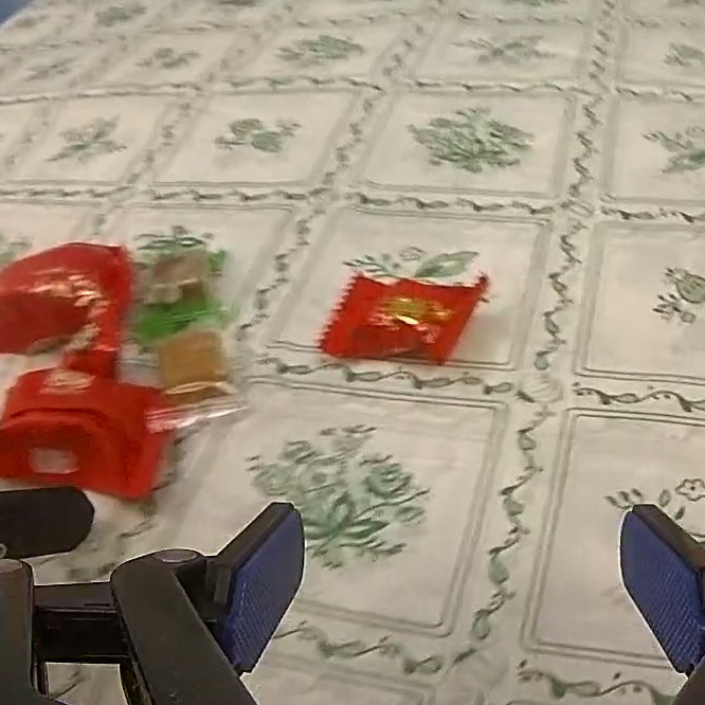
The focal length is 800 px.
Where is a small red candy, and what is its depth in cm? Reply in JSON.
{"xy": [419, 321], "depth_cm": 23.4}
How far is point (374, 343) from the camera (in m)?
0.241
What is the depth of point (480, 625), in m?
0.180
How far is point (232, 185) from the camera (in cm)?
32.7
